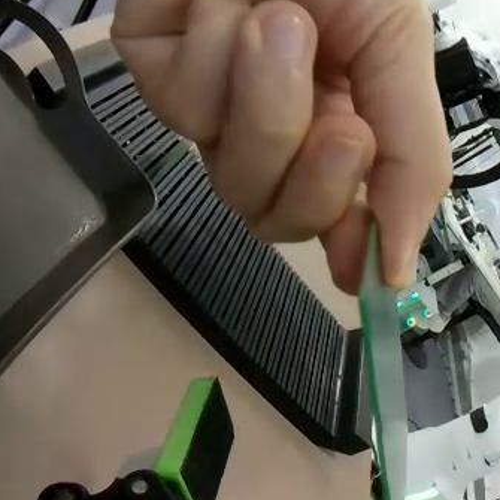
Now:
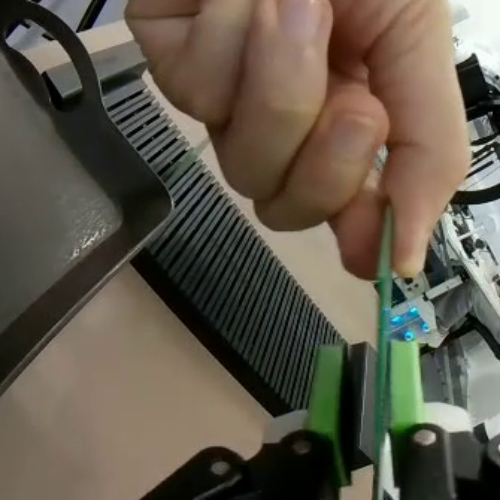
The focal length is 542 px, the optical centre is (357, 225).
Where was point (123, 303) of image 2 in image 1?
[118, 291]
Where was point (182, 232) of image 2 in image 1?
[176, 221]
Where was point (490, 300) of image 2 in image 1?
[491, 284]
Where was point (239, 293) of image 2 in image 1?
[234, 281]
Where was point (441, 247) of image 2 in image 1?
[441, 231]
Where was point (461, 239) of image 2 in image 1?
[462, 223]
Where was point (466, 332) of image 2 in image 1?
[468, 316]
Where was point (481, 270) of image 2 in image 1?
[482, 254]
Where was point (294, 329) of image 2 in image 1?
[290, 315]
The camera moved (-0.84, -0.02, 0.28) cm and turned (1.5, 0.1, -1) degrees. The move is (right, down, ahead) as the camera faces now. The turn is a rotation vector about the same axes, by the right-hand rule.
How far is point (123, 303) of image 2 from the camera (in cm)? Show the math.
In image 1: (118, 291)
Lens distortion: too large to triangulate
Depth by eye: about 39.3 cm
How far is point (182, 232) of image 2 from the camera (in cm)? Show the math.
In image 1: (176, 221)
Lens distortion: too large to triangulate
Depth by eye: about 48.1 cm
